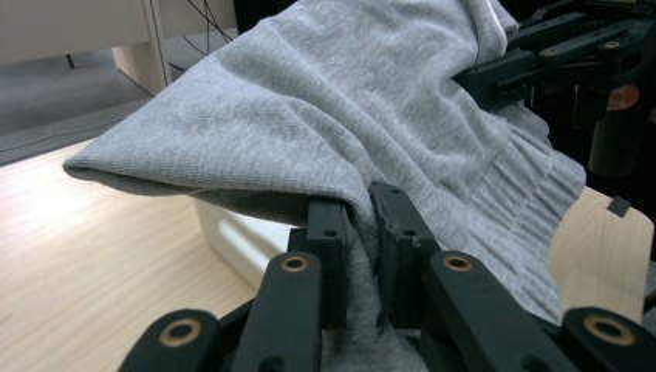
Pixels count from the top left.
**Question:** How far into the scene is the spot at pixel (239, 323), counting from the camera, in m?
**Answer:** Looks like 0.064 m.

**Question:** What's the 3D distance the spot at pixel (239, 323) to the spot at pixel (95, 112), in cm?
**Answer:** About 206.4 cm, straight-line.

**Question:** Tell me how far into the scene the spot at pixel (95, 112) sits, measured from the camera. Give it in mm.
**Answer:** Close to 1710 mm.

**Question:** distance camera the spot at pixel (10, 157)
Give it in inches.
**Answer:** Looks like 54.5 in.

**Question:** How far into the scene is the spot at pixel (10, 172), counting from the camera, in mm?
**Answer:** 361 mm from the camera.

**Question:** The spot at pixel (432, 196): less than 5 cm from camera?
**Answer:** no

